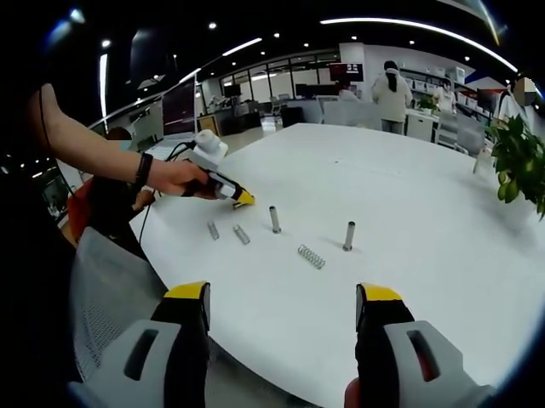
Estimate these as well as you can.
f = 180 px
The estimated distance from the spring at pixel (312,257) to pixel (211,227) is 23.6 cm.
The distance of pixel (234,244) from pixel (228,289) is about 10.0 cm.
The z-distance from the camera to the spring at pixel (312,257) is 28.7 cm.
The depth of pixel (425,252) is 24.6 cm.
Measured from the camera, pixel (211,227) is 39.0 cm away.
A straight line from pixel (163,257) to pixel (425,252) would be 53.0 cm long.
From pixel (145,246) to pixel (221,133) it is 520.8 cm.
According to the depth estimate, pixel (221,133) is 483.5 cm from the camera.
